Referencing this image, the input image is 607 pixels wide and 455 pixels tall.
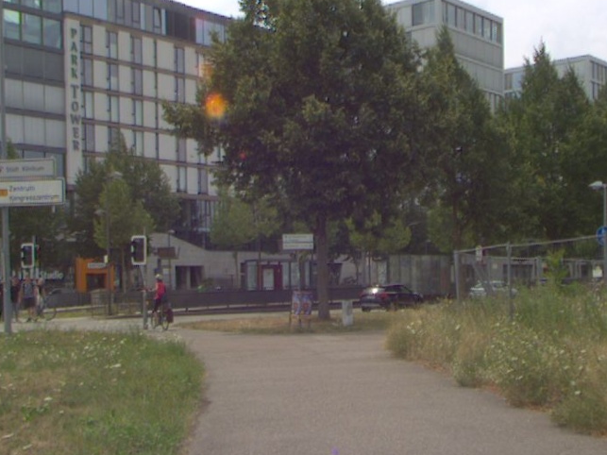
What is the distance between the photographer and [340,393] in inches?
473

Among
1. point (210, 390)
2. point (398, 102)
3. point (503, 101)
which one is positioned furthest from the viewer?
point (503, 101)

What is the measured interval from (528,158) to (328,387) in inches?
1421

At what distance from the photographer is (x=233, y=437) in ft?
28.9

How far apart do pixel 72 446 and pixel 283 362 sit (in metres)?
9.83

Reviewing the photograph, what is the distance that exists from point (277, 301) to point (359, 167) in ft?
67.1

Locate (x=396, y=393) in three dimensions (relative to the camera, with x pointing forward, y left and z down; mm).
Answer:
(11784, -1196, 2041)

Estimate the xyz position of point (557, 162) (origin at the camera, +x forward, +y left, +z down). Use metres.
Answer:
(47.17, -12.74, -3.08)

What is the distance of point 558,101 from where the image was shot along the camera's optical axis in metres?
48.6

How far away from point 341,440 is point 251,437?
38.1 inches

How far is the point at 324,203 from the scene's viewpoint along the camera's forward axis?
29894mm

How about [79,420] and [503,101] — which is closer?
[79,420]

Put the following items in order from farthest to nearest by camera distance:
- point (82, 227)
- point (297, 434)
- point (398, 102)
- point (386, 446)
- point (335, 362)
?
point (82, 227) → point (398, 102) → point (335, 362) → point (297, 434) → point (386, 446)

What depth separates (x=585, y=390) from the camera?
9388 mm

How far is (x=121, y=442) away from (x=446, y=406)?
4183 mm

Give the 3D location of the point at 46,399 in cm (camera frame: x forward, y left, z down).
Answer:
(980, 277, 178)

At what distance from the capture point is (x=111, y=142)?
7342 cm

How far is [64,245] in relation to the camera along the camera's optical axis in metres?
67.5

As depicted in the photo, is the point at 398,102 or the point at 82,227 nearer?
the point at 398,102

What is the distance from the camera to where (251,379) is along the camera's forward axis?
13981mm

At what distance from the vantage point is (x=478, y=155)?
39908mm

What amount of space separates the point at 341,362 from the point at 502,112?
36562 mm
